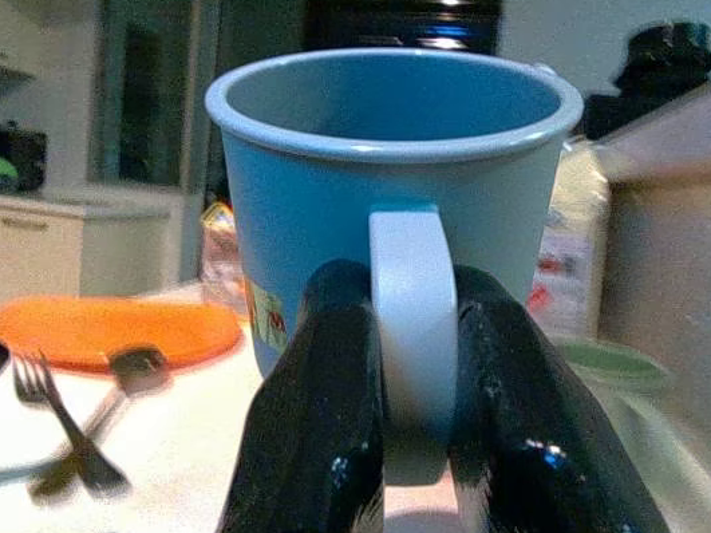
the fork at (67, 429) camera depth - 347 millimetres
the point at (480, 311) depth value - 73 millimetres
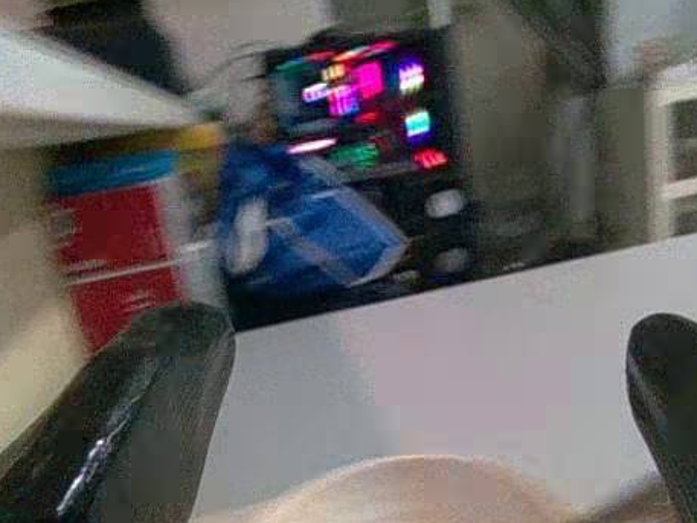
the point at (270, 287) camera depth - 875 millimetres
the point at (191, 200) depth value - 949 millimetres
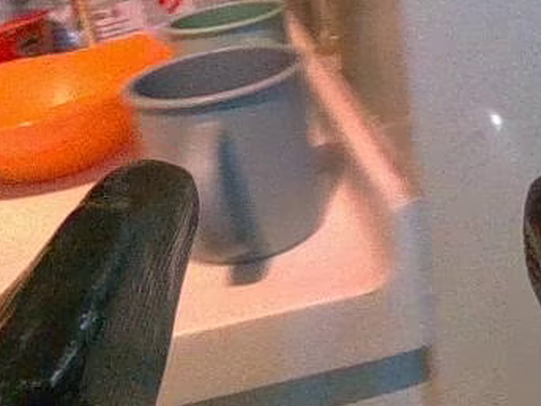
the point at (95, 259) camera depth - 72 millimetres
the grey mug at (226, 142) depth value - 261 millimetres
